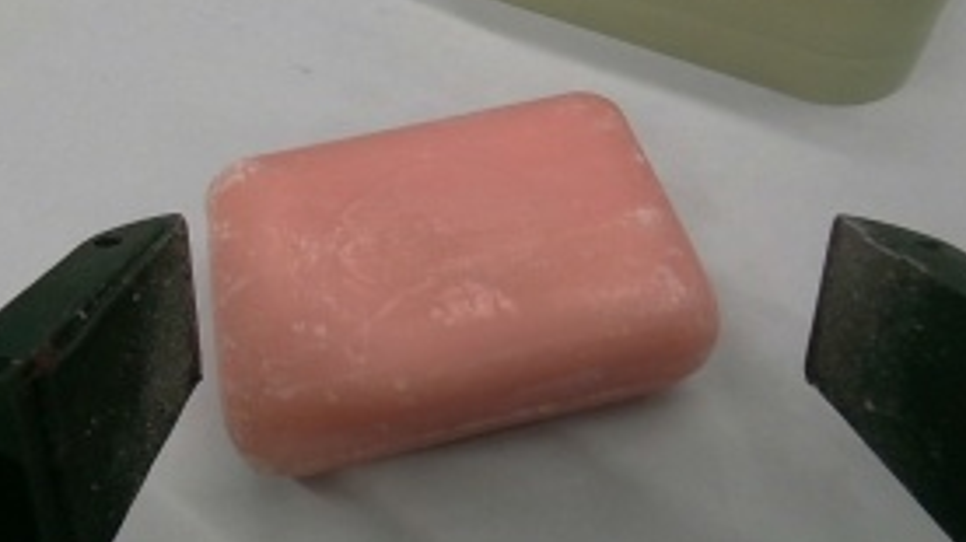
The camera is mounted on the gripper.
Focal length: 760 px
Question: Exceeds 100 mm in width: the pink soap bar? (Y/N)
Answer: N

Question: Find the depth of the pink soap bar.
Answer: 114 mm

